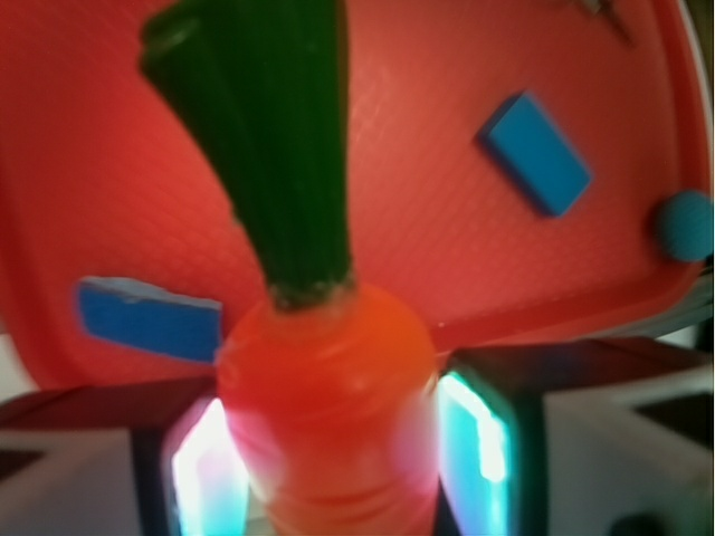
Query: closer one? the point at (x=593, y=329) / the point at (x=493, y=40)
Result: point at (x=493, y=40)
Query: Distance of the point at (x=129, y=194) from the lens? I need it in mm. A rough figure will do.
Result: 166
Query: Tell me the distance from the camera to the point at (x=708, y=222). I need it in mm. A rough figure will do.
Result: 185
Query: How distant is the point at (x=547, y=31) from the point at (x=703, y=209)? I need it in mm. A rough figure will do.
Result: 131
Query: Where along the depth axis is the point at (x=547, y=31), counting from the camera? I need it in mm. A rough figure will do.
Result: 176
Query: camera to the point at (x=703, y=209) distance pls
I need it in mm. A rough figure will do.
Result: 184
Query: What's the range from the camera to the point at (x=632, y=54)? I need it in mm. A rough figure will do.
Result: 186
